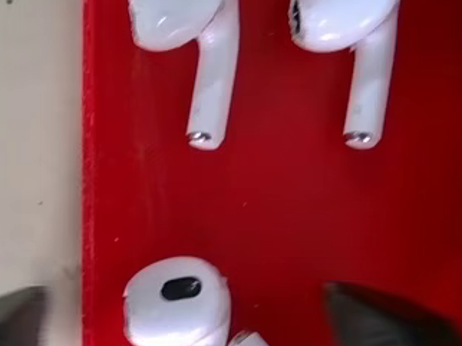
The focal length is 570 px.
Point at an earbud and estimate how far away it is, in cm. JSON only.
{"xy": [345, 5], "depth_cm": 9.6}
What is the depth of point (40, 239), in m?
0.111
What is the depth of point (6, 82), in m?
0.111
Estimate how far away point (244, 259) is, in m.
0.109
